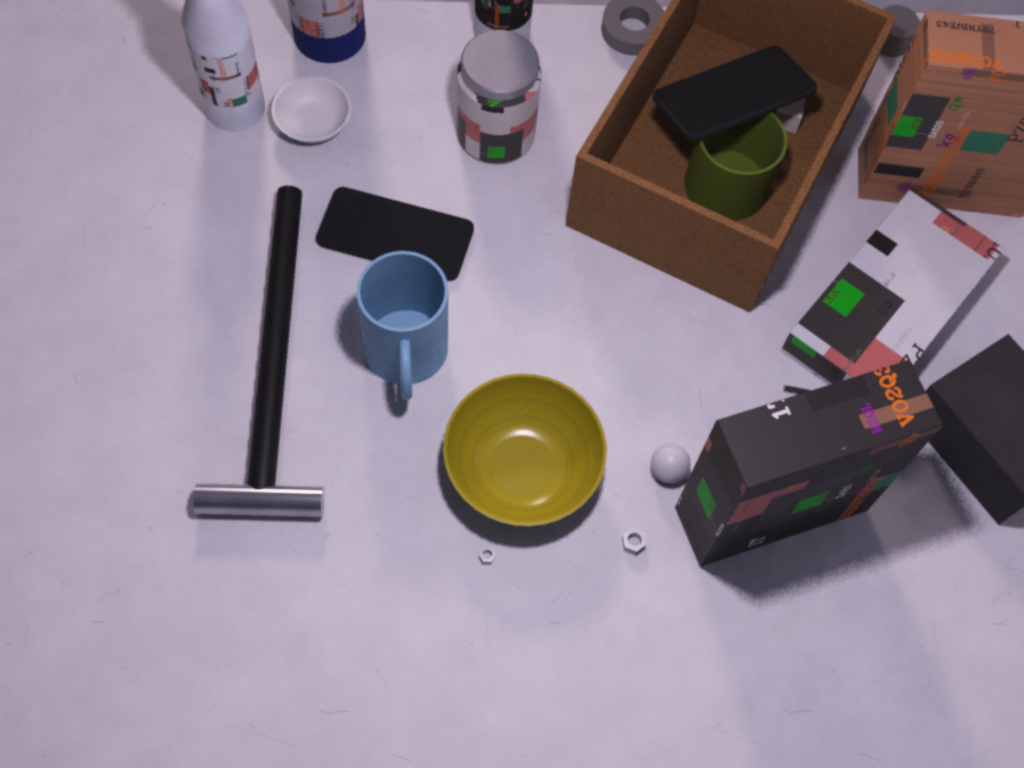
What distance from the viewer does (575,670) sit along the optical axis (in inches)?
43.68

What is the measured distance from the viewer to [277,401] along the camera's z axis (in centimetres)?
117.7

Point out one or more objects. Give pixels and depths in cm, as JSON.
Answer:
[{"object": "mug", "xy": [737, 154], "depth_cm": 133.0}, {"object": "ball", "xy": [670, 463], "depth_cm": 115.6}]

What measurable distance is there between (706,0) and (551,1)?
0.92 metres

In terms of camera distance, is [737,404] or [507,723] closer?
[507,723]

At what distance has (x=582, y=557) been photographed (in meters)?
1.15

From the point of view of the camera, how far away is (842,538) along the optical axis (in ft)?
3.84

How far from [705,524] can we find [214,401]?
1.501ft

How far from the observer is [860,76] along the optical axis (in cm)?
123.7

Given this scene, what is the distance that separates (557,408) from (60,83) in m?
0.62

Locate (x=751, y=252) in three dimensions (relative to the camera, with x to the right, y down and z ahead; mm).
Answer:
(215, -118, 1177)

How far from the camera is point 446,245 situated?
1.27 m

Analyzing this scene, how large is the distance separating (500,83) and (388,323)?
0.811 ft

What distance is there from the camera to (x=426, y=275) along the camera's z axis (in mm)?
1169

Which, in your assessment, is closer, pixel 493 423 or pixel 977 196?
pixel 493 423

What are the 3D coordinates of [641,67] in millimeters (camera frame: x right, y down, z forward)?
(123, -300, 1240)

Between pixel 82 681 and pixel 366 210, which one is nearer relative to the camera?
pixel 82 681

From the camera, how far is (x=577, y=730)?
108.9cm
